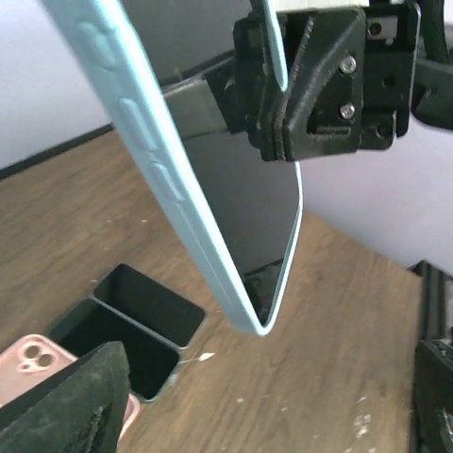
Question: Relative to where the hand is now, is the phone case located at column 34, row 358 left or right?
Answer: Left

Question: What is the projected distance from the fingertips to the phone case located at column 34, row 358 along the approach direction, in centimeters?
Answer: 23.2 centimeters

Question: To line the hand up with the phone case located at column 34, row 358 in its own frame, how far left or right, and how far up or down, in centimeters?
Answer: 25.6 centimeters to the left / 22.4 centimeters down

